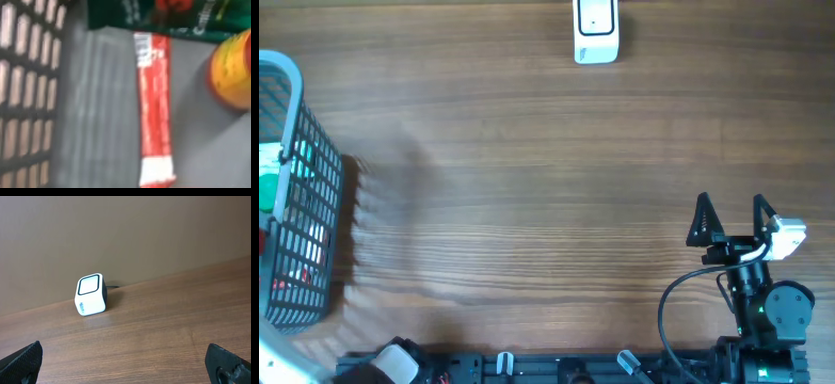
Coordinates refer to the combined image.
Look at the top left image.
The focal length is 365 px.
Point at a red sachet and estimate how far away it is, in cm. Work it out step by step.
Position in the image: (155, 111)
Opposite edges: (140, 114), (169, 113)
Apparent size = √((169 − 140)² + (114 − 113)²) = 29 px
Real size ≈ 2.6 cm
Depth = focal length × real size ÷ apparent size = 365 × 2.6 ÷ 29 = 32.7 cm
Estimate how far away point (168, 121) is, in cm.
33.2
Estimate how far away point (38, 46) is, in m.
0.273
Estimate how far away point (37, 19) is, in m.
0.268
